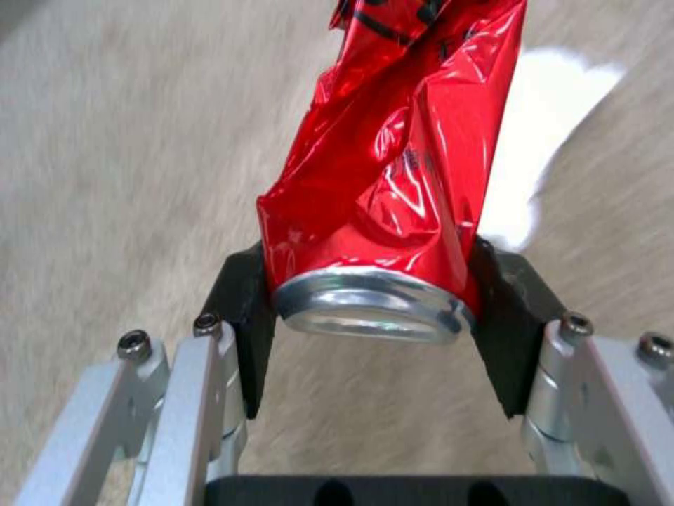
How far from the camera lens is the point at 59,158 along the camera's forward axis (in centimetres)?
29.0

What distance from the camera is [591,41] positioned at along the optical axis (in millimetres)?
235

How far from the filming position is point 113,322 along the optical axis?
0.697ft

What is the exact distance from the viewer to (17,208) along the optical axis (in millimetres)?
276

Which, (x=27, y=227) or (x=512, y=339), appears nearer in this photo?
(x=512, y=339)

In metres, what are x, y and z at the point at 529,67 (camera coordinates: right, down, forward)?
(0.127, -0.094, 0.224)

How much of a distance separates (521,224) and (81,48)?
0.43 metres

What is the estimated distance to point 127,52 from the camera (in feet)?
1.08

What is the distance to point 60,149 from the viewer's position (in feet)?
0.96

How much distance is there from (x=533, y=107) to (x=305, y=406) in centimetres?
19.3

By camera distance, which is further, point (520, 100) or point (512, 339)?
point (520, 100)

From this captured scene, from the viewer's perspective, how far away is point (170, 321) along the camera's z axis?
0.21 m

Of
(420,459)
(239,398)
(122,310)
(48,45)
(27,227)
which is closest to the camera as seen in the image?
(239,398)

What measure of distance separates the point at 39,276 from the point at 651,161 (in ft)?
1.31

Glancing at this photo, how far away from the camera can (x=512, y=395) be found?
0.09 meters

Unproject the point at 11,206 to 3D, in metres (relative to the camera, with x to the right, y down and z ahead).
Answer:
(-0.269, -0.030, 0.278)

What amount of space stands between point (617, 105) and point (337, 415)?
0.733 feet
